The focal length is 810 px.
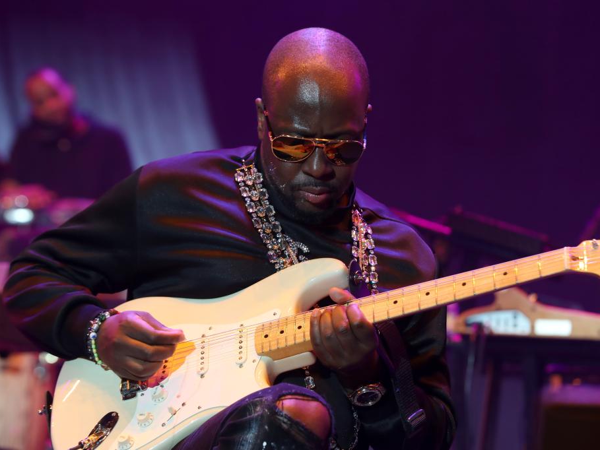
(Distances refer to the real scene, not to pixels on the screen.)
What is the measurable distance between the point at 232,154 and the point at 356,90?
0.60 meters

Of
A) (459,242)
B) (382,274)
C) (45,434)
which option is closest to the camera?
(382,274)

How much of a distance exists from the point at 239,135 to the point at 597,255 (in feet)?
16.3

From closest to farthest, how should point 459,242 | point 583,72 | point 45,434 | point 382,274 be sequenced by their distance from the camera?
point 382,274 → point 459,242 → point 45,434 → point 583,72

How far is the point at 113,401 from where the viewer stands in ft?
8.62

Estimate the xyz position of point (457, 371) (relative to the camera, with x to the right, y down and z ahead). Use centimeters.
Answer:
(84, 78, 433)

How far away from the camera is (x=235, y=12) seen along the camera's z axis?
6.80 metres

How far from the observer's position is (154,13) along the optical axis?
23.4 feet

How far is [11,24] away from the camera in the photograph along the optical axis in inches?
295

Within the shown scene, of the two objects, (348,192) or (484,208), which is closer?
(348,192)

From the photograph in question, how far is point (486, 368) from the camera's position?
4.66m

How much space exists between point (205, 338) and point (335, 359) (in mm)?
488

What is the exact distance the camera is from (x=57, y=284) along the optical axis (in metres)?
2.85

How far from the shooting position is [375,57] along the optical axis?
647 centimetres

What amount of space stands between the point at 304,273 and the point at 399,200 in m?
4.11

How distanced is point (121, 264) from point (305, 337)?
0.84 metres

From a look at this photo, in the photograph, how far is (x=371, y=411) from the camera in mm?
2558

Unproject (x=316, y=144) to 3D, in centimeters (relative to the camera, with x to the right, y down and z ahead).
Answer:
(6, -28, 276)

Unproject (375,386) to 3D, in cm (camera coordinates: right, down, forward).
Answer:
(23, 50, 250)

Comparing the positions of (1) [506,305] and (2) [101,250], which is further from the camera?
(1) [506,305]

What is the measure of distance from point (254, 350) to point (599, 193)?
4672mm

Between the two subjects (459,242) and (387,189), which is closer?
(459,242)

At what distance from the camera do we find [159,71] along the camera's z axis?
7.30 meters
